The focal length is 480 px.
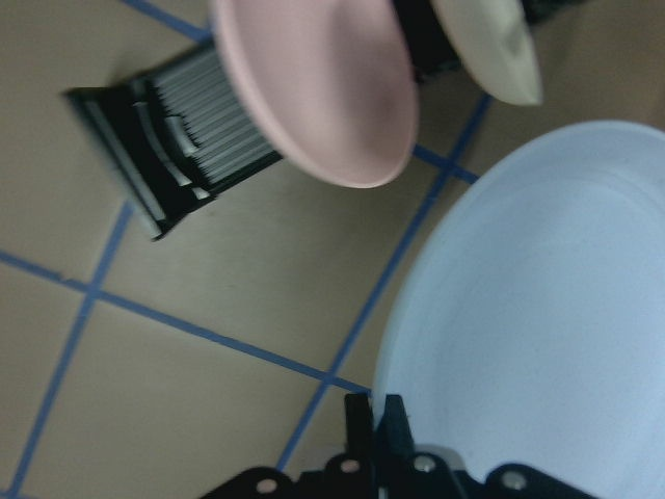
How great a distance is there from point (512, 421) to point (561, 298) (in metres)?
0.055

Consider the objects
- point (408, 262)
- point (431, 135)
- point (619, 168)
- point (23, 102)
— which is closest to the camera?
point (619, 168)

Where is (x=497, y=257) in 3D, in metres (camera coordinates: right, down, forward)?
(0.064, 0.002, 0.189)

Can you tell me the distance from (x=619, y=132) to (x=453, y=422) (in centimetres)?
12.6

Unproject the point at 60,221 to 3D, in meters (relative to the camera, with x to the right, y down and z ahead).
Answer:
(-0.224, -0.024, 0.393)

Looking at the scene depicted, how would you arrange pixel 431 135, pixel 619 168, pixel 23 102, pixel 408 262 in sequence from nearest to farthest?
pixel 619 168
pixel 23 102
pixel 431 135
pixel 408 262

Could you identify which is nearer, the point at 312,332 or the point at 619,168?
the point at 619,168

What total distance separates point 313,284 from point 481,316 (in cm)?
27.0

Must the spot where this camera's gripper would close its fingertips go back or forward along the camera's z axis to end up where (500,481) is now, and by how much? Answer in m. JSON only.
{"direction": "back", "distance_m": 0.055}

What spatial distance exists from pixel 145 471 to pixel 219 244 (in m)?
0.244

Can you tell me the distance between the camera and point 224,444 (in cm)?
48.3

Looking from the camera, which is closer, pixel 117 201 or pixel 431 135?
pixel 117 201

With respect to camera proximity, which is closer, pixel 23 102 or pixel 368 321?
pixel 23 102

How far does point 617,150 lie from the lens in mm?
179

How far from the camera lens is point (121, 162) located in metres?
0.339

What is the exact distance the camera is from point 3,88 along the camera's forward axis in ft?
1.170

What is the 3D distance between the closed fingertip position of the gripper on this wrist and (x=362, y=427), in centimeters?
2.7

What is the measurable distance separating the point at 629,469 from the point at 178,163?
330 millimetres

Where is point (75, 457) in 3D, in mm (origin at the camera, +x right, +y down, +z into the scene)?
(-248, 197, 459)

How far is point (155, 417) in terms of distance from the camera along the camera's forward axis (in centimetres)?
46.2

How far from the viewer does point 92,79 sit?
1.196 feet

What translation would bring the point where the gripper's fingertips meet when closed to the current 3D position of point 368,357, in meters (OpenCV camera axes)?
(0.021, 0.048, 0.323)

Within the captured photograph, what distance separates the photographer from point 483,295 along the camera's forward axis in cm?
19.1

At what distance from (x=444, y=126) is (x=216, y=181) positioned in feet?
0.668

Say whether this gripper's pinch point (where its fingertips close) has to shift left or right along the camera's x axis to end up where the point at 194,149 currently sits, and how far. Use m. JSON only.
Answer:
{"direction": "left", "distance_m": 0.116}

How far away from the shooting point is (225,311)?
0.444 metres

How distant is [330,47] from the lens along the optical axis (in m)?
0.311
